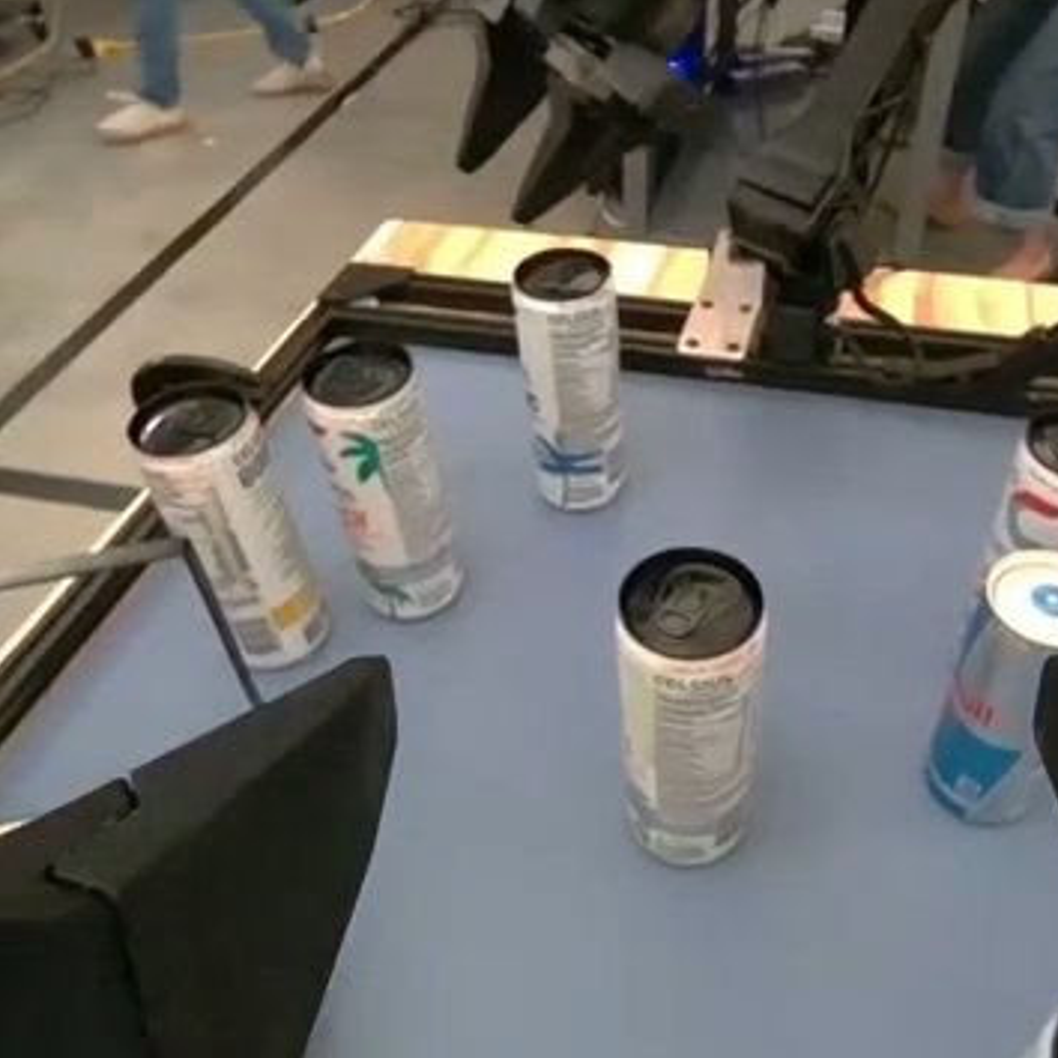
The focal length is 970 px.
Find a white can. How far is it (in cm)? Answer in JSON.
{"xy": [195, 437], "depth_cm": 43.8}
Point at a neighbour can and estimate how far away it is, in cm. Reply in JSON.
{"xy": [1047, 611], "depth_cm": 37.2}
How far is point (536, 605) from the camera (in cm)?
57.0
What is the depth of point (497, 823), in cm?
46.5
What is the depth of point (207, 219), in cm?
276.8
